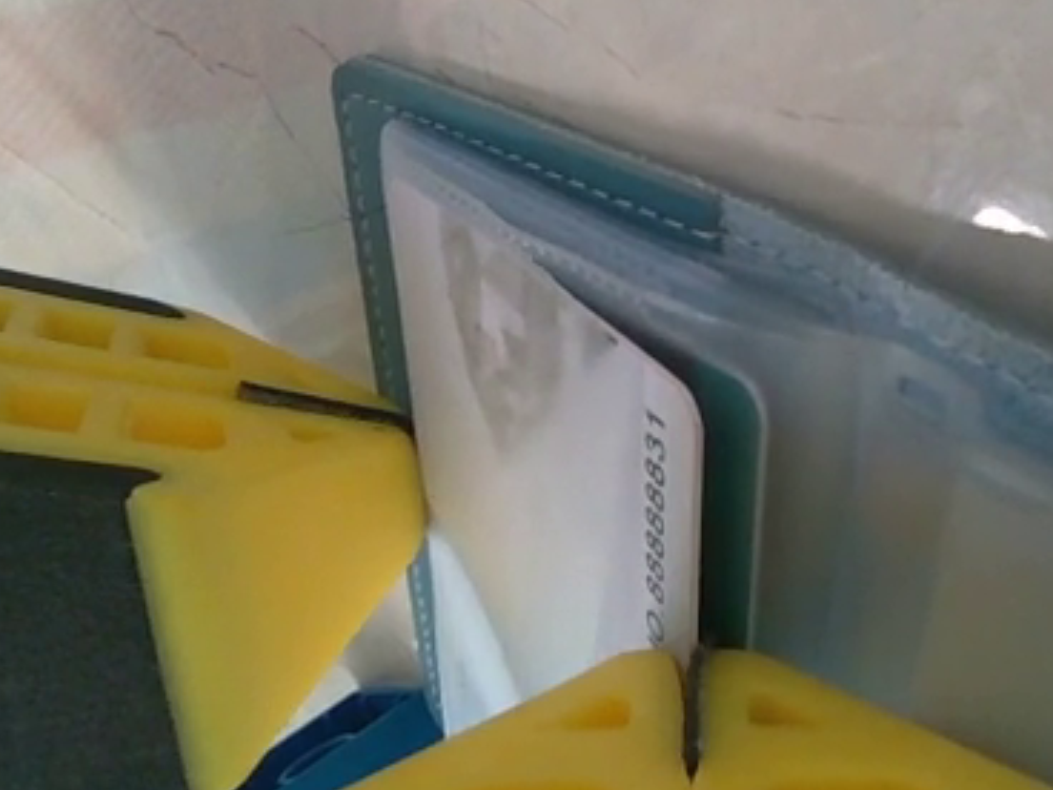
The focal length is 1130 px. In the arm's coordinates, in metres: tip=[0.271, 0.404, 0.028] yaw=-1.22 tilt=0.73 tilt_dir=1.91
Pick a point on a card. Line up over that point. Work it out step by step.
Card: at (559, 433)
Going straight down, the gripper lands at: (749, 666)
Gap right in the image ≈ -0.022 m
Gap up in the image ≈ 0.016 m
Image right, in the arm's axes = (cos(yaw), sin(yaw)) = (cos(-1.22), sin(-1.22)) = (0.344, -0.939)
Image up, in the arm's axes = (-sin(yaw), cos(yaw)) = (0.939, 0.344)
Move = gap right · image right + gap up · image up = -0.022 · (0.344, -0.939) + 0.016 · (0.939, 0.344) = (0.007, 0.026) m
Goal = tip + move = (0.271, 0.404) + (0.007, 0.026) = (0.278, 0.430) m
Distance to move = √(0.007² + 0.026²) = 0.027 m
Lined up before moving (within 0.02 m)? 0.027 ≥ 0.02, so no
